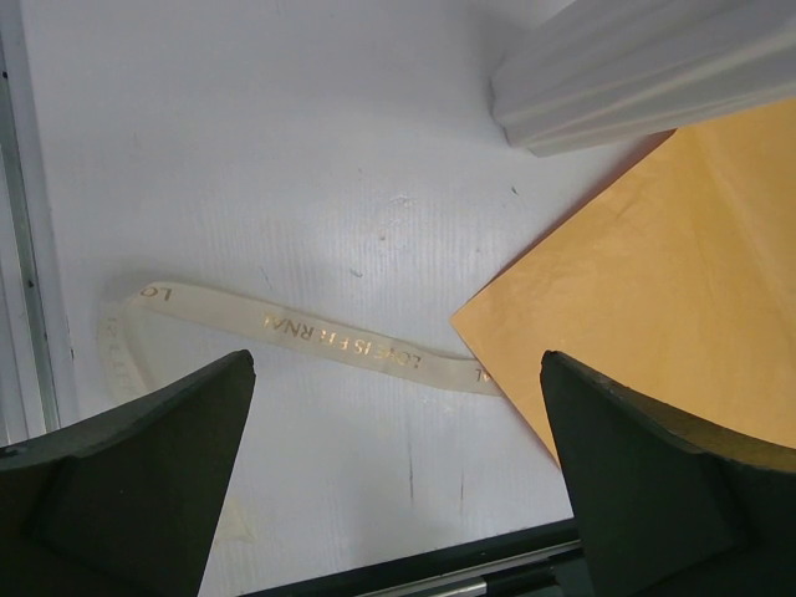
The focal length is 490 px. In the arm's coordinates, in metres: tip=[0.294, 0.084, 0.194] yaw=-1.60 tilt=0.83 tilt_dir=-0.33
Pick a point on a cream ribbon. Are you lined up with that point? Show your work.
Cream ribbon: pixel (336, 338)
Where the gripper would land if lowered vertically: (315, 305)
Error right in the picture ≈ 0.013 m
Error up in the picture ≈ -0.022 m
Picture right, in the arm's axes = (cos(yaw), sin(yaw)) = (cos(-1.60), sin(-1.60)) = (-0.029, -1.000)
Picture up, in the arm's axes = (-sin(yaw), cos(yaw)) = (1.000, -0.029)
Move = error right × picture right + error up × picture up = 0.013 × (-0.029, -1.000) + (-0.022) × (1.000, -0.029) = (-0.022, -0.012) m
Goal = tip + move = (0.294, 0.084) + (-0.022, -0.012) = (0.272, 0.072) m
Distance to move = √((-0.022)² + (-0.012)²) = 0.025 m
Lined up (within 0.02 m)? 0.025 ≥ 0.02, so no
